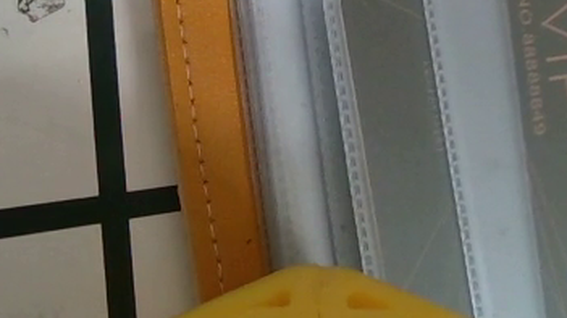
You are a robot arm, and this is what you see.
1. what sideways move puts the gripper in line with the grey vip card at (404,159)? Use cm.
1.3 centimeters right.
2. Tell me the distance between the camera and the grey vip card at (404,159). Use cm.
9.7 centimeters.
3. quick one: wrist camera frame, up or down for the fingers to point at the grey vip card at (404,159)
Up.
